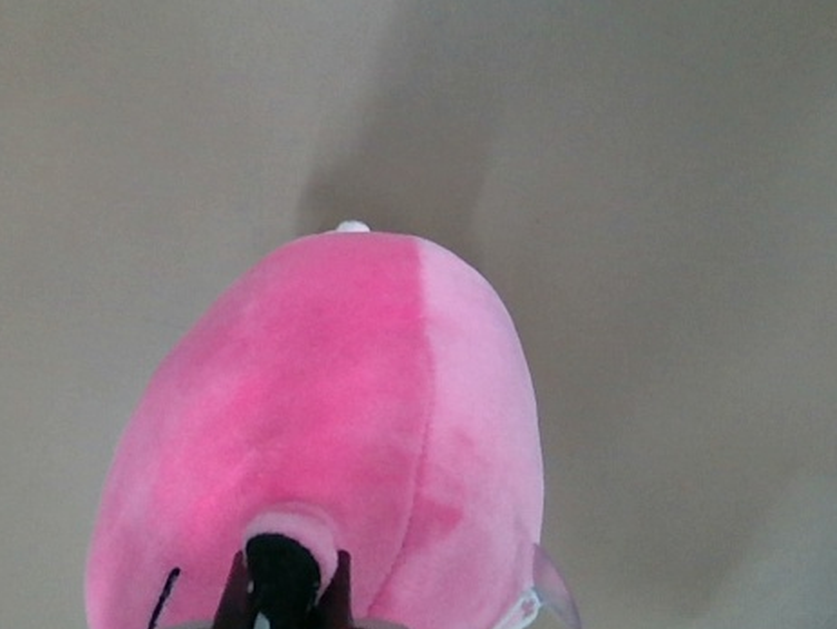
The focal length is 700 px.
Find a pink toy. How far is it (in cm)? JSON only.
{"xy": [343, 406], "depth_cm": 18.7}
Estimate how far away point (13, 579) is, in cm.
67.6
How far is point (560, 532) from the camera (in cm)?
60.9
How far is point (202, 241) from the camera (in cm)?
53.6
